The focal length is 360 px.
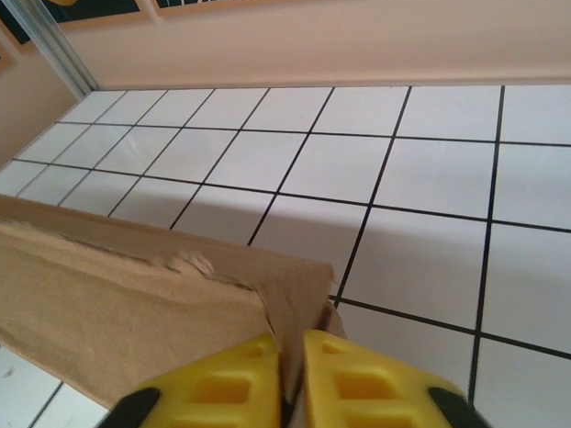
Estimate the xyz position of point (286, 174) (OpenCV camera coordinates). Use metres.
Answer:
(0.001, -0.043, 0.399)

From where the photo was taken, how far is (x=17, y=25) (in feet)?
2.11

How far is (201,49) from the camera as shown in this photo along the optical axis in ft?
1.90

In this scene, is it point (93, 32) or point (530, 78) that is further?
point (93, 32)

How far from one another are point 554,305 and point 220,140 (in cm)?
38.7

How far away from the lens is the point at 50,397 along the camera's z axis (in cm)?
29.3

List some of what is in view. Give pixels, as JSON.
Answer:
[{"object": "paper box", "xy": [129, 306]}]

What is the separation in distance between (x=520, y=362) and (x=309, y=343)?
213 millimetres

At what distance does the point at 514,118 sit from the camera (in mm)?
366

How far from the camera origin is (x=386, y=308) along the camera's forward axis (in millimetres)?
271

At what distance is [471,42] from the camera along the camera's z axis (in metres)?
0.42

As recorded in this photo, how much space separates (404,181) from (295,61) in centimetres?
28.0

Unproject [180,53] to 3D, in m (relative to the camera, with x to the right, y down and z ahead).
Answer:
(-0.175, -0.267, 0.603)

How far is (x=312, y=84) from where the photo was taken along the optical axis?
1.675 feet

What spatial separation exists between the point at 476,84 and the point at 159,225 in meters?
0.39

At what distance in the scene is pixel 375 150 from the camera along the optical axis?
1.270ft

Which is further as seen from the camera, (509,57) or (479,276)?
(509,57)

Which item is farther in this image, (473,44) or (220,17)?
(220,17)
